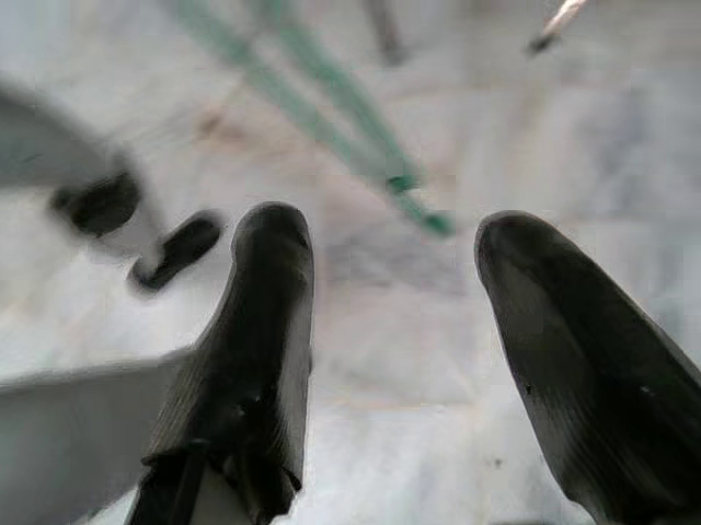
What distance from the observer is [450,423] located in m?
0.714

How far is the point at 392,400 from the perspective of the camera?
2.387 feet

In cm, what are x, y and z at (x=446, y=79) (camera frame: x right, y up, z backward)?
(19.2, 36.5, -89.0)

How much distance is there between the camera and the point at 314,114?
0.881 metres

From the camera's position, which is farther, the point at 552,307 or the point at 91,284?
the point at 91,284

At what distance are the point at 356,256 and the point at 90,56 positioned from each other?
2.485 feet

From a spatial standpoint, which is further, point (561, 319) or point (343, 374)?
point (343, 374)

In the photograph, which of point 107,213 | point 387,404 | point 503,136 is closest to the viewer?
point 107,213

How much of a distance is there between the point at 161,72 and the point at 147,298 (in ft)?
1.617

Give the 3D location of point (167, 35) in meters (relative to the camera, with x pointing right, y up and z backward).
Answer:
(-0.404, 0.494, -0.965)

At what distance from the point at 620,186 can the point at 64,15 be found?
1.258 metres

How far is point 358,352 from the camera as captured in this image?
29.52 inches

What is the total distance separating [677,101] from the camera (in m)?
0.859

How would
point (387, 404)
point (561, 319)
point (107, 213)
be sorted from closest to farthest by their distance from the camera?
1. point (561, 319)
2. point (107, 213)
3. point (387, 404)

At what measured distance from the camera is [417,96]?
0.882 meters

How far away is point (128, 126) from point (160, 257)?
0.358 metres

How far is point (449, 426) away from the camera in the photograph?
71.4 centimetres

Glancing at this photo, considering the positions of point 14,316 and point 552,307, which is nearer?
point 552,307

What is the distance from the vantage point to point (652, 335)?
64 millimetres

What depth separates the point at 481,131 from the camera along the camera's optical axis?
0.860m

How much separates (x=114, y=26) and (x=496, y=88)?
2.785 ft

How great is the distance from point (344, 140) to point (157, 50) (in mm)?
476

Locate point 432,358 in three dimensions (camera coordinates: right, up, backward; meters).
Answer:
(0.135, -0.163, -0.738)
